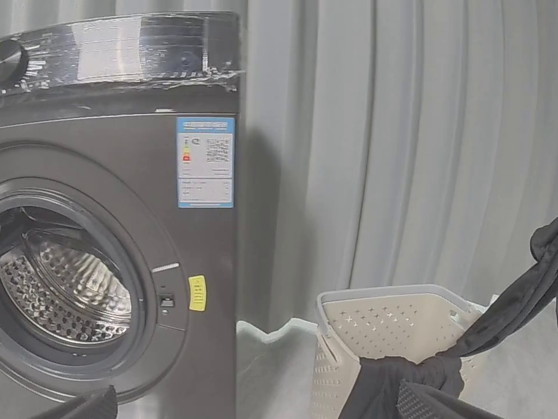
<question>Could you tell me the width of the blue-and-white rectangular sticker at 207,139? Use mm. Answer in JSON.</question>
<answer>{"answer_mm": 68}</answer>
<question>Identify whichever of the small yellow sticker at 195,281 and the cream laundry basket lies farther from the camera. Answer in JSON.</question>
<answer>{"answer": "cream laundry basket"}</answer>
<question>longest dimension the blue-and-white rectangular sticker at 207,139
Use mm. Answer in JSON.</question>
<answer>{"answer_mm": 110}</answer>
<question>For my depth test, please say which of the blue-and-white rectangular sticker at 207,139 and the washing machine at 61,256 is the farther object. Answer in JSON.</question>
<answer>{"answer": "washing machine"}</answer>
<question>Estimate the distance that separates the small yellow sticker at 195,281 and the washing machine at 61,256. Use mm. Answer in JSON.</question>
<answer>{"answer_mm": 468}</answer>
